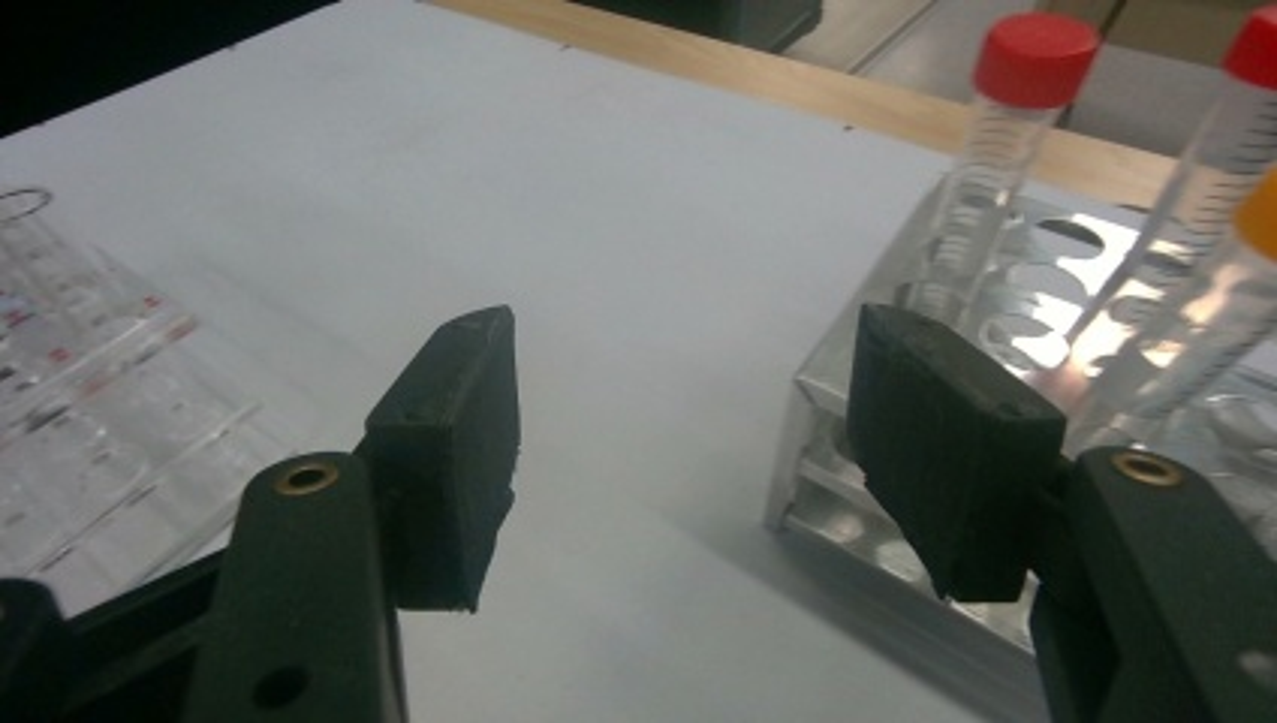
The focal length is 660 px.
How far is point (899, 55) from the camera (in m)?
1.961
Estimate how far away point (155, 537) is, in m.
0.204
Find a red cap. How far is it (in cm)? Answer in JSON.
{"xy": [1040, 43], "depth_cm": 12.9}
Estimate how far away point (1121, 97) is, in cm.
174.7
